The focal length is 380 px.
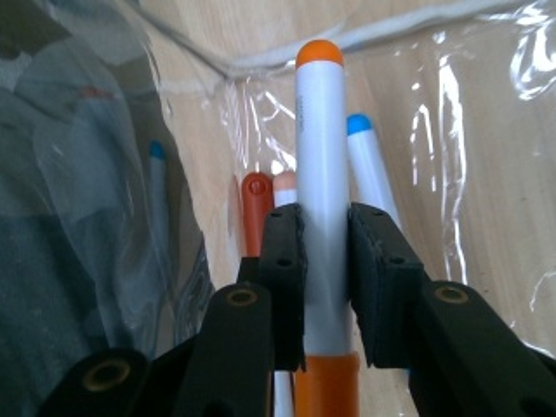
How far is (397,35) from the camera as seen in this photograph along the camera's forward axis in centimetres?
17.6

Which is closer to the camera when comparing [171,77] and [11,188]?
[171,77]

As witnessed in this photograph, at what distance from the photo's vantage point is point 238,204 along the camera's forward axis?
0.20 m

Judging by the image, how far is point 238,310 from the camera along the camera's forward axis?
0.226 feet

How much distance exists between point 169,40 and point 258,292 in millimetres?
186

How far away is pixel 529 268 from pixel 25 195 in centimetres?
28.3

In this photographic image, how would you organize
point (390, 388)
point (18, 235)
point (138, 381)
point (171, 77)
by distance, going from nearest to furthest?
point (138, 381), point (390, 388), point (171, 77), point (18, 235)

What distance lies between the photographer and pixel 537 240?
16.5cm

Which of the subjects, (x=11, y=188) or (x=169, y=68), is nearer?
(x=169, y=68)

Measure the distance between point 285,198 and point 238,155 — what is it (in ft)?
0.13

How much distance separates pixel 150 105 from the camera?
0.714 feet

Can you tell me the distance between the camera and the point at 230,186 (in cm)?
20.6

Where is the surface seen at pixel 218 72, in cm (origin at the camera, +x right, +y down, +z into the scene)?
(-3.2, -7.4, 20.5)

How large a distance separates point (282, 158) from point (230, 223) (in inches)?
1.77

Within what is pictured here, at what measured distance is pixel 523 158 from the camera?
0.17 m

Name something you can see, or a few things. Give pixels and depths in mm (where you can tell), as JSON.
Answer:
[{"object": "blue-tipped marker", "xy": [365, 164], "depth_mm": 174}, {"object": "orange cap", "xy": [320, 52]}, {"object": "orange marker", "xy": [256, 204], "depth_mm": 186}]

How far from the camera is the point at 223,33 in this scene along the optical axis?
0.20m

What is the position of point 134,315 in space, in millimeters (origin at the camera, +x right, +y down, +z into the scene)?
(-88, 66, 236)
